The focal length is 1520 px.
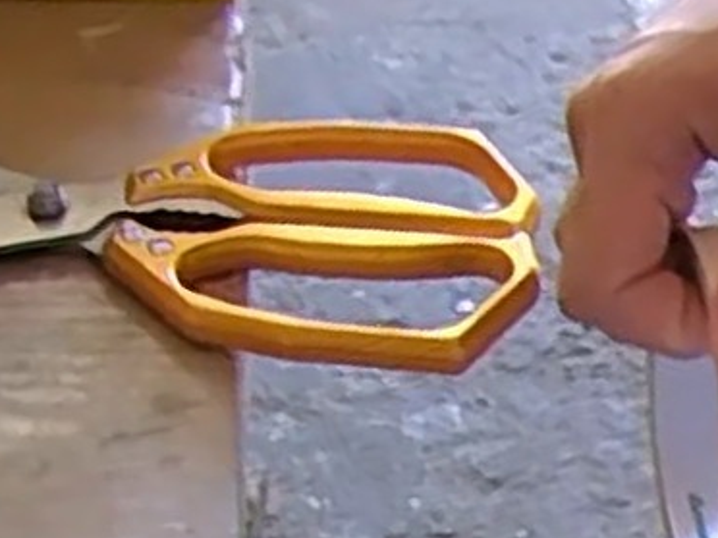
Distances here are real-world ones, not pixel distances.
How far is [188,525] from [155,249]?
0.09 m

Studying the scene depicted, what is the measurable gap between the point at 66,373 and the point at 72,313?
0.02 m

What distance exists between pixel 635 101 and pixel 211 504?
13.5 cm

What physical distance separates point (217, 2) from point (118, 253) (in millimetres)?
142

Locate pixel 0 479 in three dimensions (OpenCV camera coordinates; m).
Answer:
(-0.085, 0.050, 0.357)

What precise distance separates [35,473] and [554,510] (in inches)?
42.16

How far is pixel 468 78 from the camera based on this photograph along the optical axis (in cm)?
191.6

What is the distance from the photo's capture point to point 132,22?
0.52 m

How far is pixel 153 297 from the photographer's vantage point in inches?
15.65

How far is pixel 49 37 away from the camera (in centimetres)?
50.9

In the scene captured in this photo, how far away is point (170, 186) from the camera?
428mm

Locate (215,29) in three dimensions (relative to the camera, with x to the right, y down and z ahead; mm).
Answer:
(-48, -80, 511)

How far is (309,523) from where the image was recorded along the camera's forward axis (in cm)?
136.4

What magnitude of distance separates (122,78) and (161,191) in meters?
0.08

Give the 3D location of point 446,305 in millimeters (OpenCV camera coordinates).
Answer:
(93, 39, 1610)

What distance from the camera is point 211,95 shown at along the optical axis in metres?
0.48

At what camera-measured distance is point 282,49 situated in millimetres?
1950

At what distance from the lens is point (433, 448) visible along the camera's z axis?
4.687ft
